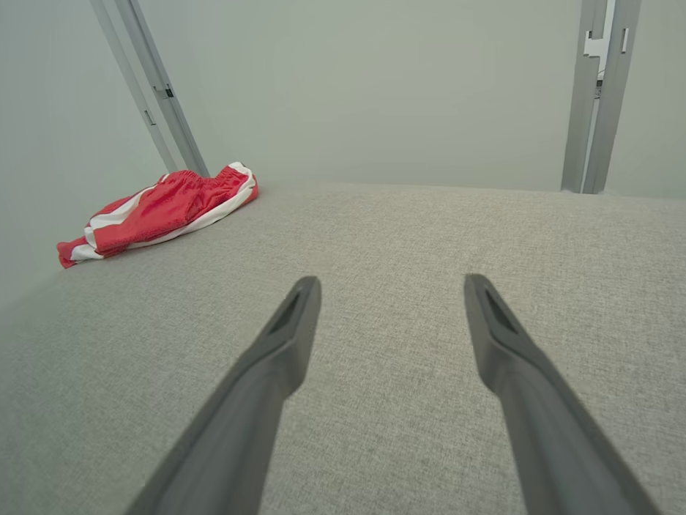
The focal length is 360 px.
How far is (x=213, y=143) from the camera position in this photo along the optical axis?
1053 mm

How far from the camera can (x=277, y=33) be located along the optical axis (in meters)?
0.775

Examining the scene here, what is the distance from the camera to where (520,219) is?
34.3 centimetres

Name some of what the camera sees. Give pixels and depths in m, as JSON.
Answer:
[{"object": "garment", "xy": [156, 209], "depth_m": 0.465}]

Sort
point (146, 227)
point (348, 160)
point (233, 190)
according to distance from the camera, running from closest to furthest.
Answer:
point (146, 227)
point (233, 190)
point (348, 160)

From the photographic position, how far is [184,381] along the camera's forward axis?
26.8 cm

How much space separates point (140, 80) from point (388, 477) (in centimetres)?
104.9

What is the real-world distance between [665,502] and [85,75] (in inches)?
42.23

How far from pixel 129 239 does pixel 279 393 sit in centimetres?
44.5

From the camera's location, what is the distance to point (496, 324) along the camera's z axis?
0.281ft

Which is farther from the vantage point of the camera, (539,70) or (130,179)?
(130,179)

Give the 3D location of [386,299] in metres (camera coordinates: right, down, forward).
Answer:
(0.035, 0.033, 0.281)

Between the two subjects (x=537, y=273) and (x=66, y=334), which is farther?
(x=66, y=334)

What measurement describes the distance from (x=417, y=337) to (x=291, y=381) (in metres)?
0.173

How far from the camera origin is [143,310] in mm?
351

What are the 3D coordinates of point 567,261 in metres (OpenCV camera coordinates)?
(0.179, 0.003, 0.272)

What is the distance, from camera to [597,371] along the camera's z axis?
191 millimetres

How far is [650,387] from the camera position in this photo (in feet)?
0.577
